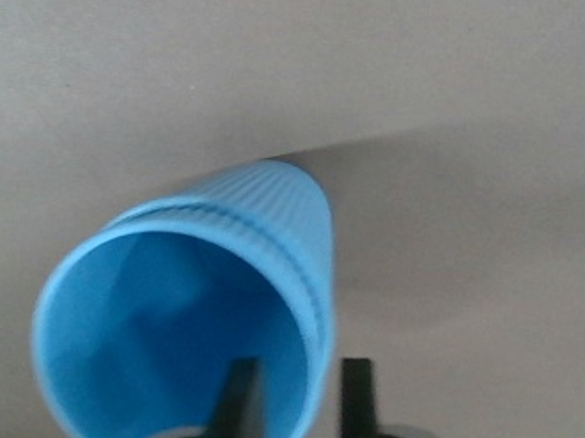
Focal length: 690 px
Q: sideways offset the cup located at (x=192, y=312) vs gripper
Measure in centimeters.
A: My estimate is 4.9 centimeters left.
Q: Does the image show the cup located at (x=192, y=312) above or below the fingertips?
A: In the image, the cup located at (x=192, y=312) is above the fingertips.
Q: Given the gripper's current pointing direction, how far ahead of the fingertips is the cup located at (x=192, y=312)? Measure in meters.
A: Approximately 0.108 meters.
